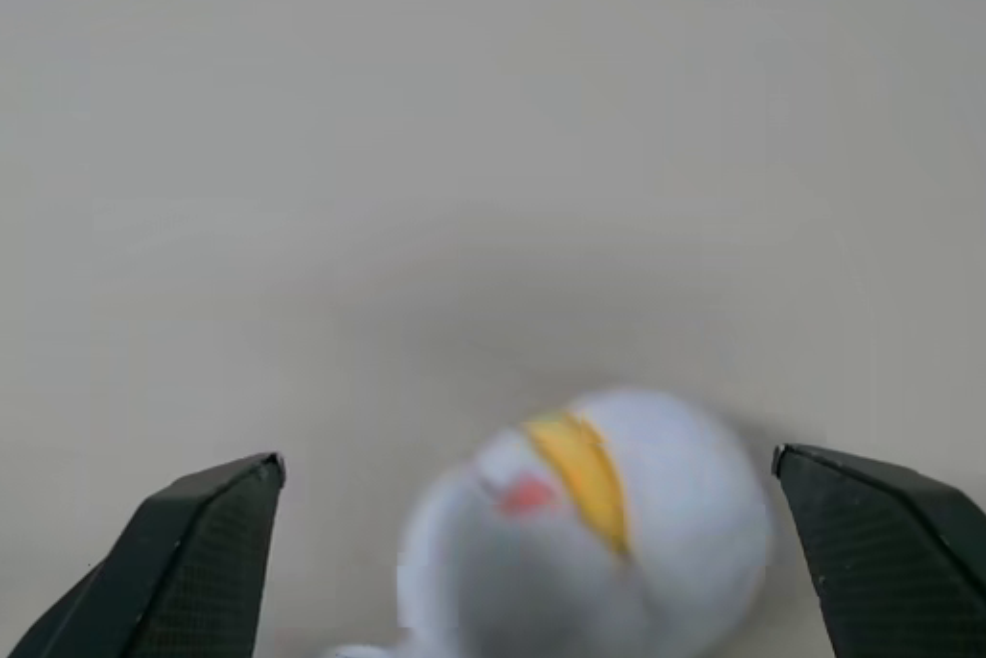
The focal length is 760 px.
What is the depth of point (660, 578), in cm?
11.2
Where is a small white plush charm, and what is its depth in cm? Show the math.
Location: (584, 549)
Endpoints: (416, 640), (754, 471)
Size in pixels = √((754 − 416)² + (640 − 471)²) = 378 px
Physical size ≈ 6.0 cm
Depth = focal length × physical size ÷ size in pixels = 760 × 6.0 ÷ 378 = 12.1 cm
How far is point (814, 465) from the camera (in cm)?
9.6
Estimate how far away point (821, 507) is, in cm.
9.3
